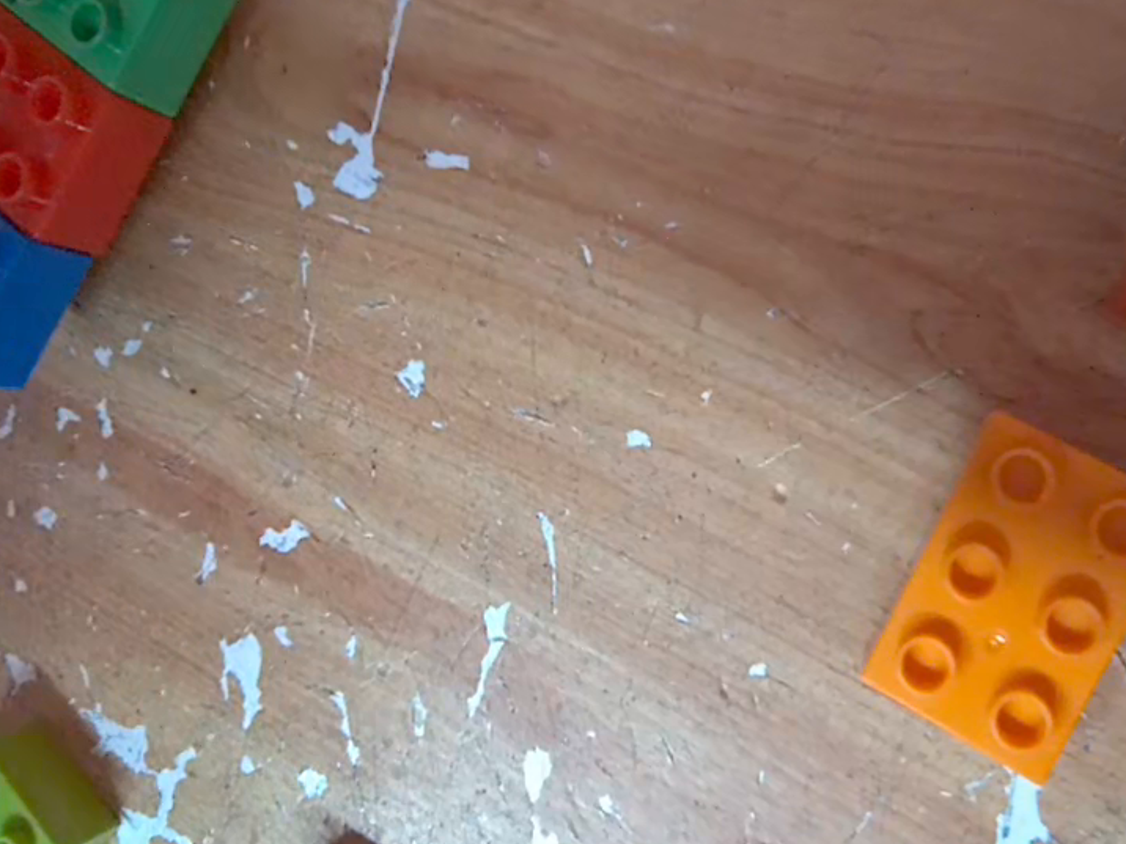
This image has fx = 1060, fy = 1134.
**Pushed sideways the long way to the frame's border, which border does the orange brick at (1052, 535) hit, right or left?**
Left.

**Laying a cloth over one half of the frame, right or left, which half leaves the orange brick at (1052, 535) covered?**
Right.

